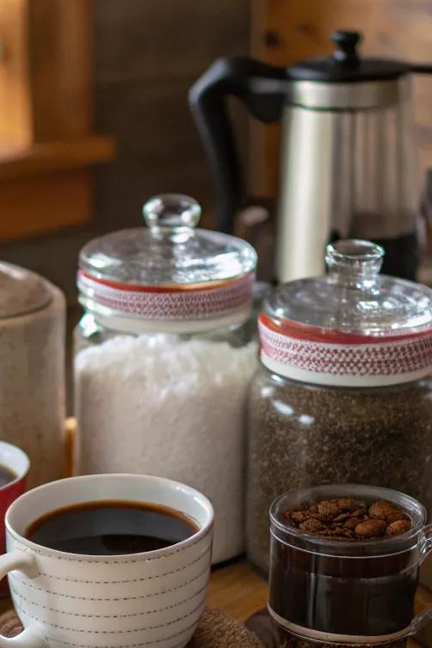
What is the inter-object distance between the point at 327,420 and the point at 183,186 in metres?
1.42

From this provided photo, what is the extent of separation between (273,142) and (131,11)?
303mm

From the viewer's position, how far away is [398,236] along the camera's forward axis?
1271mm

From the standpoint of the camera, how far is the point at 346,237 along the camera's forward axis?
1.27 metres

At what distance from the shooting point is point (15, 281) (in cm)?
97

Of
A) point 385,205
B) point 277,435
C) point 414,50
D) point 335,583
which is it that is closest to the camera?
point 335,583

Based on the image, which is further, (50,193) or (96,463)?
(50,193)

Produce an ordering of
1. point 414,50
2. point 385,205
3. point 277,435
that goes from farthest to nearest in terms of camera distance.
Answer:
point 414,50 > point 385,205 > point 277,435

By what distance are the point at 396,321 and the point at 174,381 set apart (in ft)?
0.48

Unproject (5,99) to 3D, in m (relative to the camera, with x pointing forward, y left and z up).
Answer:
(2.07, 0.29, 0.31)

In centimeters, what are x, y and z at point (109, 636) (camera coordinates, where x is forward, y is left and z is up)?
(75, 5, -16)

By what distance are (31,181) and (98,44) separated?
8.5 inches

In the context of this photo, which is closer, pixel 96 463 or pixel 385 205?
pixel 96 463

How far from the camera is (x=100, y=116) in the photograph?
2.13 meters

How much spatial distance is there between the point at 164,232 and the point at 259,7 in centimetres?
132

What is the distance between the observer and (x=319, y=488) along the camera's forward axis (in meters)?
0.83

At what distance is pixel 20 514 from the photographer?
80 cm

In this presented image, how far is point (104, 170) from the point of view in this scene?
216 cm

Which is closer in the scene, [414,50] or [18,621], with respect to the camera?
[18,621]

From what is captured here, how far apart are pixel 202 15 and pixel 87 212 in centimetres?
34

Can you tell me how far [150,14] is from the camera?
213 centimetres

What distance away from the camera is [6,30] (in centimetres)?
203

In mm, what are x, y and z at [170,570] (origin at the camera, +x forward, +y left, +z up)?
(751, 23, -127)
